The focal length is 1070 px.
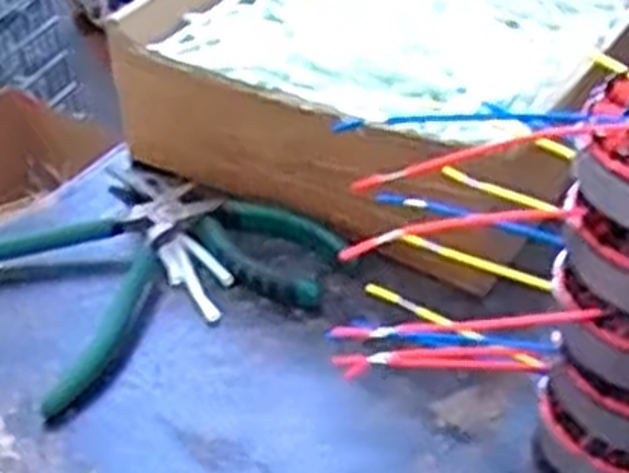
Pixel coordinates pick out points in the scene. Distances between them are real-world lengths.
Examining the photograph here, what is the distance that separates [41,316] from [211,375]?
9.4cm

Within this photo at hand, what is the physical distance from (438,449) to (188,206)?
0.614 ft

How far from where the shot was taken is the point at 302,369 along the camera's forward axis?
50.5 centimetres

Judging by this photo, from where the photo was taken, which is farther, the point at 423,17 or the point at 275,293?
the point at 423,17

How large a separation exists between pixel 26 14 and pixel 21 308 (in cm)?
89.2

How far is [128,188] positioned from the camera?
614 millimetres

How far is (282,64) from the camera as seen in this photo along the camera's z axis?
0.563m

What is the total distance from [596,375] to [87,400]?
9.02 inches

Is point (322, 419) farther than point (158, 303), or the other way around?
point (158, 303)

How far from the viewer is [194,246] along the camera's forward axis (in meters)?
0.559

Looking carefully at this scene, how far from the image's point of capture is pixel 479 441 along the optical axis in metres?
0.472

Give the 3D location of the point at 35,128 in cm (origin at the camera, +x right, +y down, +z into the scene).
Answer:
(-36.3, -14.2, 142.9)

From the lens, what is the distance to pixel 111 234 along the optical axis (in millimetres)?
564

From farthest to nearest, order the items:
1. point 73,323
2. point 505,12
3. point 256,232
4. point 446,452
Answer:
point 505,12 → point 256,232 → point 73,323 → point 446,452

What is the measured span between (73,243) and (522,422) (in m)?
0.249

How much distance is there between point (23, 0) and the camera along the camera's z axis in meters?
1.343

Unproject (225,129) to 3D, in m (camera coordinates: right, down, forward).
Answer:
(-0.046, -0.055, 0.553)

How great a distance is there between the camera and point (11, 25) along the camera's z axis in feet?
4.403

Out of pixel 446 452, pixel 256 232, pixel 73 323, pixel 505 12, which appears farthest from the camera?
pixel 505 12

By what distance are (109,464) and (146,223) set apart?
138mm

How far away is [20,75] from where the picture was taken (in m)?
1.354

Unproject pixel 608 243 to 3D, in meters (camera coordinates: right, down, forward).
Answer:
(0.106, 0.003, 0.378)

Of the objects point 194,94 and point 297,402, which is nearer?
point 297,402
